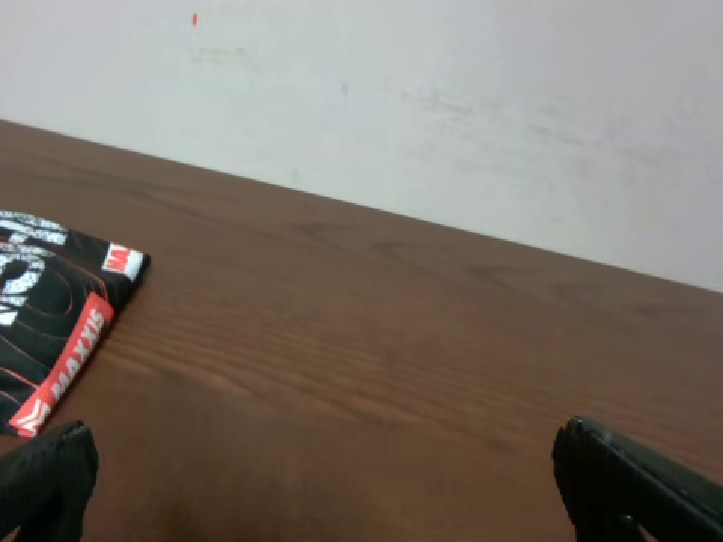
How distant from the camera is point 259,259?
0.457 m

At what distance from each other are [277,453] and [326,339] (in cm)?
11.5

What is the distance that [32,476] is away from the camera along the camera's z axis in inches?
2.85

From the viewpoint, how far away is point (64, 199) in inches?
17.96

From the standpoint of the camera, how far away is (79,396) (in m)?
0.278

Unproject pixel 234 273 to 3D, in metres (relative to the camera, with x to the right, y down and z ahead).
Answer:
(-0.113, 0.002, 0.428)

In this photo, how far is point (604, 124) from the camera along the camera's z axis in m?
0.568

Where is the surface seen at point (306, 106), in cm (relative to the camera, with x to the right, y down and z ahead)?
(-6.5, -19.1, 56.3)

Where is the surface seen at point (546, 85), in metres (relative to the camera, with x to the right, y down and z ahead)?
(0.201, -0.204, 0.548)

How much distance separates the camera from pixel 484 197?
0.615m

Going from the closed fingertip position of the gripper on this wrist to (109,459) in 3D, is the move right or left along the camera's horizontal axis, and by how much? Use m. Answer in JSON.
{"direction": "left", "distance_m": 0.127}

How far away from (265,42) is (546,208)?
38.5cm

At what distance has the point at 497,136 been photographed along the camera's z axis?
0.576m

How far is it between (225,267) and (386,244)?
191mm

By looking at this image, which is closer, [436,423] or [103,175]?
[436,423]

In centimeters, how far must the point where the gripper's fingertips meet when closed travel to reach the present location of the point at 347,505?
19.8

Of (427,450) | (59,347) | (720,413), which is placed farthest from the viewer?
(720,413)

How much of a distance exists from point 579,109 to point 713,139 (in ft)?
0.516

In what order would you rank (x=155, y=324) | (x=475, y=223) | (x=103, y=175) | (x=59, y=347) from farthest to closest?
(x=475, y=223) → (x=103, y=175) → (x=155, y=324) → (x=59, y=347)

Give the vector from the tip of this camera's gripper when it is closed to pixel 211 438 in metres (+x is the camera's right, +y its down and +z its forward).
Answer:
(-0.080, 0.064, 0.185)

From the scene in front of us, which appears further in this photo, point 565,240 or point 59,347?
point 565,240

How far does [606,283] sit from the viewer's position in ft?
1.998

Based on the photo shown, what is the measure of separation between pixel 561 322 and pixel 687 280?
28.6cm

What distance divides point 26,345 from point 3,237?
11.4 centimetres

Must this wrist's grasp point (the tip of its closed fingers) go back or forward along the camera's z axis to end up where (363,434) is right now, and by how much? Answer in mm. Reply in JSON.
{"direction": "forward", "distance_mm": 219}

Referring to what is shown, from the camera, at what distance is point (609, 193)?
23.96 inches

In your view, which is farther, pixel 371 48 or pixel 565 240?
pixel 565 240
